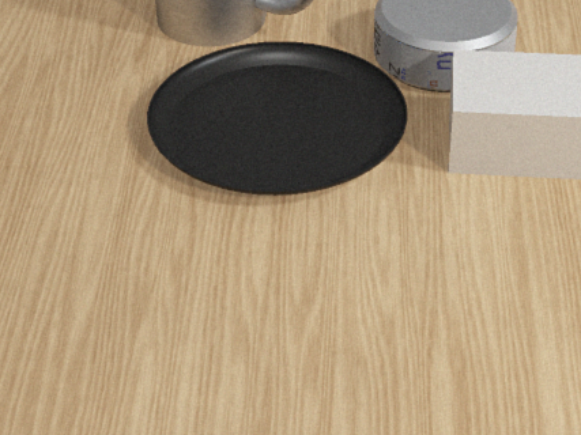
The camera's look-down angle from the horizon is 39°.
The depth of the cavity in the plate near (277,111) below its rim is 0.009 metres.
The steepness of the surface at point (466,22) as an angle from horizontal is 0°.
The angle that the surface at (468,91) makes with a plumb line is 90°.
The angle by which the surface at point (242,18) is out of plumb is 1°.
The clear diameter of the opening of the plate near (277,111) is 0.144 metres.
